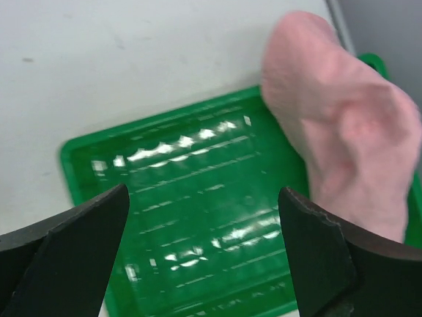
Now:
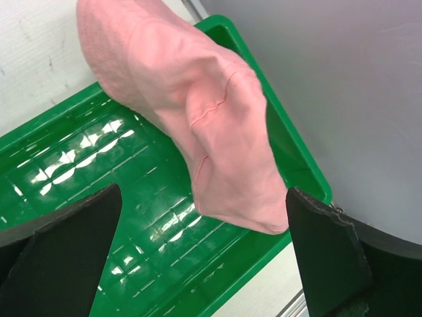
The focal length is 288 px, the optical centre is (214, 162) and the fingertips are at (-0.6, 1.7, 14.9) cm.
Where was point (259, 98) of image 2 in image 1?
[419, 128]
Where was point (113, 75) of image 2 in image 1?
[278, 83]
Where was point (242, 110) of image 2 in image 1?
[402, 134]
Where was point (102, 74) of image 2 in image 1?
[268, 80]
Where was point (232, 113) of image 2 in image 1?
[389, 134]
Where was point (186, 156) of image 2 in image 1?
[312, 164]
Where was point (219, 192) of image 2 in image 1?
[351, 197]
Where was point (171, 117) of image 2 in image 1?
[313, 127]
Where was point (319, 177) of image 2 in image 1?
out of view
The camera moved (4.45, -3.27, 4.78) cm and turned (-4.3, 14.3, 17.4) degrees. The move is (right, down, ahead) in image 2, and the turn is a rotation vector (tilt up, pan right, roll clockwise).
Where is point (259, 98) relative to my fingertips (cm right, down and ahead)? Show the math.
Match in image 1: (419, 128)
Lens distortion: small
Without the rotation = (419, 128) rotated by (4.3, -14.3, -17.4) degrees = (309, 68)
Parallax in x = 309 − 259 = 50 px
Pixels from centre = 309 − 214 = 95 px
Depth = (focal length × move right − pixels from centre × move ahead) / parallax = (288 × 4.45 − 95 × 4.78) / 50 = (1281.6 − 454.1) / 50 = 827.5 / 50 = 16.6 cm
Right of the camera = (x − centre x) × depth / focal length = (259 − 214) × 16.6 / 288 = 2.6 cm
Down from the camera = (y − centre y) × depth / focal length = (98 − 162) × 16.6 / 288 = -3.7 cm
Offset = (right, down, depth) − fingertips = (2.6, -3.7, 16.6) − (-0.6, 1.7, 14.9) = (3.2, -5.4, 1.7) cm
Between the fingers? no
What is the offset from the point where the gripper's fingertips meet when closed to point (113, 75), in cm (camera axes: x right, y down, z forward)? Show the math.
Match in image 1: (278, 83)
Lens distortion: small
Without the rotation = (278, 83) rotated by (4.3, -14.3, -17.4) degrees = (177, 56)
Parallax in x = 177 − 113 = 64 px
Pixels from centre = 177 − 214 = -37 px
Depth = (focal length × move right − pixels from centre × move ahead) / parallax = (288 × 4.45 − (-37) × 4.78) / 64 = (1281.6 − (-176.86)) / 64 = 1458.46 / 64 = 22.8 cm
Right of the camera = (x − centre x) × depth / focal length = (113 − 214) × 22.8 / 288 = -8.0 cm
Down from the camera = (y − centre y) × depth / focal length = (75 − 162) × 22.8 / 288 = -6.9 cm
Offset = (right, down, depth) − fingertips = (-8.0, -6.9, 22.8) − (-0.6, 1.7, 14.9) = (-7.4, -8.6, 7.9) cm
Between the fingers? no
